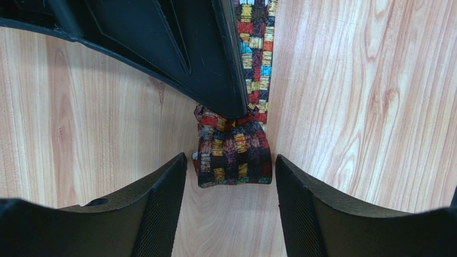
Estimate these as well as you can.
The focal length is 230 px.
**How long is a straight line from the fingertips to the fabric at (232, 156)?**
Roughly 0.6 inches.

